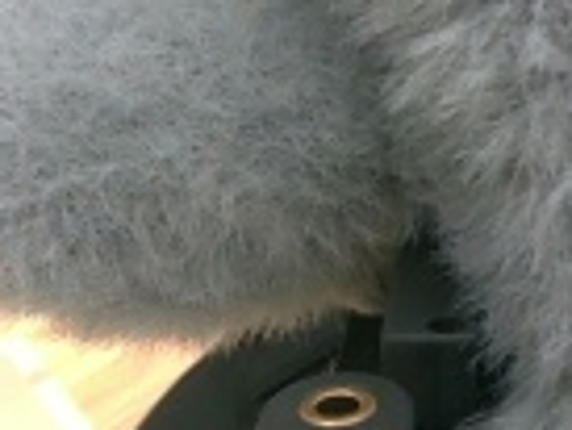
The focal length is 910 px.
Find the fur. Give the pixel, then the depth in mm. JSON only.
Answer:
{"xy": [557, 160], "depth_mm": 76}

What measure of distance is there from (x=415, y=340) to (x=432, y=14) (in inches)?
1.14

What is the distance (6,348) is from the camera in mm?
280

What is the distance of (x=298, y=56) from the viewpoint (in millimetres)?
92

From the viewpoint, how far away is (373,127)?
0.297 ft

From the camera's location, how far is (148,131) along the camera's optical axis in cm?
9.5

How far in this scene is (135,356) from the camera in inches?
18.21

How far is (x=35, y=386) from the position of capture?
0.918ft

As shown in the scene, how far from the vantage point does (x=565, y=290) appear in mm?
76

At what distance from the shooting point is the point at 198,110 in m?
0.094

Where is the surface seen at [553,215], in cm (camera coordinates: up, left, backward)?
(0.0, -2.3, -7.6)

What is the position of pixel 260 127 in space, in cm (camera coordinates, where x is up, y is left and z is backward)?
(0.9, 0.2, -9.3)
